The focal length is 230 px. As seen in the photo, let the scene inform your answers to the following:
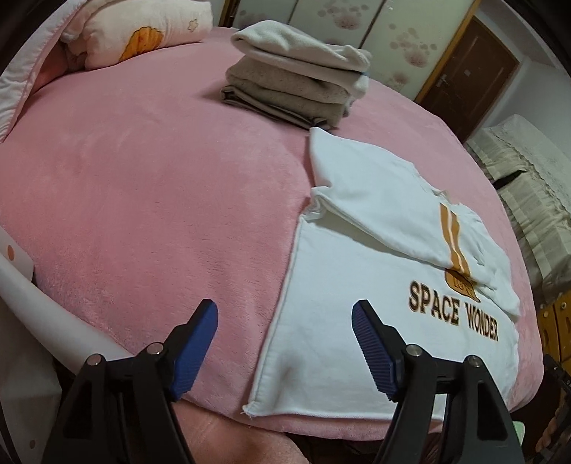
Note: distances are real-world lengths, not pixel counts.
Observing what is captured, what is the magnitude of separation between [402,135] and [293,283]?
56.1cm

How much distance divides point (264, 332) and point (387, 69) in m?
2.384

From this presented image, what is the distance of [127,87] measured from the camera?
0.282m

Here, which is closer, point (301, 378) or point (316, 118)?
point (301, 378)

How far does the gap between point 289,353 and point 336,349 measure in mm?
35

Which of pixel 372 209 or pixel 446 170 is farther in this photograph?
pixel 446 170

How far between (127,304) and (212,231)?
87mm

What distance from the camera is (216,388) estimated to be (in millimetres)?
120

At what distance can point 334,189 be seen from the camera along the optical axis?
0.802 feet

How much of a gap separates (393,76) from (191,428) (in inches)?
97.73

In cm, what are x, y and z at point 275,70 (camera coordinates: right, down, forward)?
(-1.6, -26.8, 31.3)

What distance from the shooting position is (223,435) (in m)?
0.105

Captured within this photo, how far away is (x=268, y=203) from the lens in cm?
21.7

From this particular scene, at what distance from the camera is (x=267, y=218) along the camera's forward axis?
0.203 m

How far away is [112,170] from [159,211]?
0.086 meters

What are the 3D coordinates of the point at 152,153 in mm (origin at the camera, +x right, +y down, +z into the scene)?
(-143, -87, 208)

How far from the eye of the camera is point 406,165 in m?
0.364

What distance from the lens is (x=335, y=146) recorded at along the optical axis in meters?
0.307

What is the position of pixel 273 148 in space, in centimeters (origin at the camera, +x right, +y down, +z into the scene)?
(-1.6, -10.7, 28.1)

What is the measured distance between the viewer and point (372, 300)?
0.590 feet

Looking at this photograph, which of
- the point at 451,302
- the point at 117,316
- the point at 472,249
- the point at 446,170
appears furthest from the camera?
the point at 446,170

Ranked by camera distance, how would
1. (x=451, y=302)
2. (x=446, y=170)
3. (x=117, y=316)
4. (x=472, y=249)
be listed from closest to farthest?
(x=117, y=316)
(x=451, y=302)
(x=472, y=249)
(x=446, y=170)
